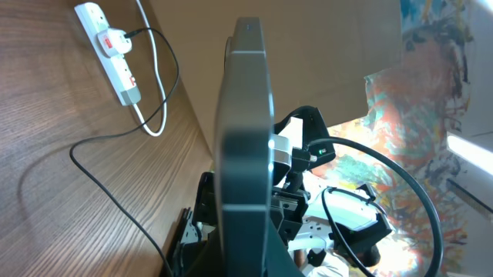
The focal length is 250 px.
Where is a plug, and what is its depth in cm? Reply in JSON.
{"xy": [115, 43], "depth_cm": 47.2}
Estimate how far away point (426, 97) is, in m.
2.290
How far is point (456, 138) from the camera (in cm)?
235.7
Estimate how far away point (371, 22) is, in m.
0.829
